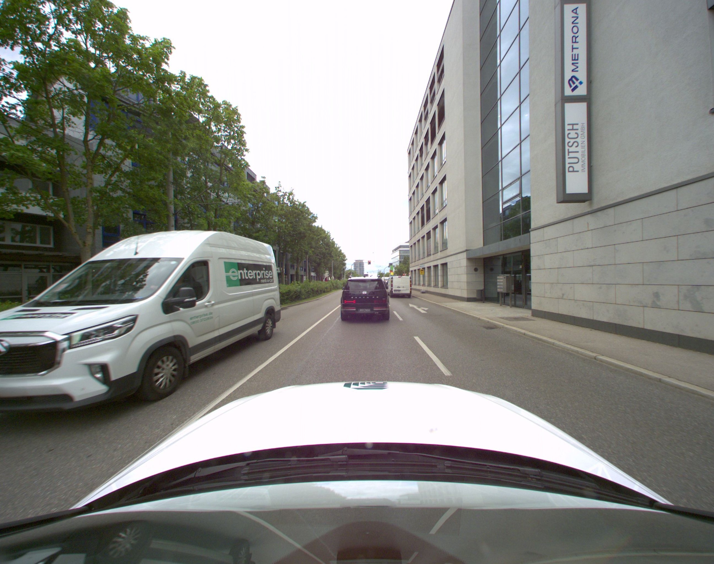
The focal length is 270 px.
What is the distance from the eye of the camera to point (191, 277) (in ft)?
14.8

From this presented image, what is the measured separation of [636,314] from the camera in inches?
248

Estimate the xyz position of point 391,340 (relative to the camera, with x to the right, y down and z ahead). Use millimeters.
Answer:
(763, 1527, 6923)

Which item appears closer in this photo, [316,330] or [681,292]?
[681,292]

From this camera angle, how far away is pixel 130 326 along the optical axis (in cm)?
353

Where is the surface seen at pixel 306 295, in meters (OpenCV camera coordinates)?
(-4.80, 1.31, 23.08)

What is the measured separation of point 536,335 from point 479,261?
1098 centimetres

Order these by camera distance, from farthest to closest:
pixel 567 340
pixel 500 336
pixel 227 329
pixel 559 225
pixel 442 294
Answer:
1. pixel 442 294
2. pixel 559 225
3. pixel 500 336
4. pixel 567 340
5. pixel 227 329

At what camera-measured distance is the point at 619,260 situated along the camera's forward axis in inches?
263

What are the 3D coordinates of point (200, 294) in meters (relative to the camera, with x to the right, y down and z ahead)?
(-3.10, 0.26, 5.13)

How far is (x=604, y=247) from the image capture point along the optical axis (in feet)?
23.4

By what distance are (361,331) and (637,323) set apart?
6764 mm

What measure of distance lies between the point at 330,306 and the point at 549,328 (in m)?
11.9

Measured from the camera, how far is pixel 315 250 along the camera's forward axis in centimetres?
4992

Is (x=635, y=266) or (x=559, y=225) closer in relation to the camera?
(x=635, y=266)

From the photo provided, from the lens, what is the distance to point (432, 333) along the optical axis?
7816 mm

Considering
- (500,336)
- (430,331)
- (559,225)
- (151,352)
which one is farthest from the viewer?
(559,225)

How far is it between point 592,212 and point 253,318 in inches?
376

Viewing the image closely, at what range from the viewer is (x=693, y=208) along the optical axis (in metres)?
5.16

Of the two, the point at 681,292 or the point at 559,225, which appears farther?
the point at 559,225

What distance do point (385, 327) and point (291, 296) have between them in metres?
12.6

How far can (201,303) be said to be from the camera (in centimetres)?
435

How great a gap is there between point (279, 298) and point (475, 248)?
1342 cm
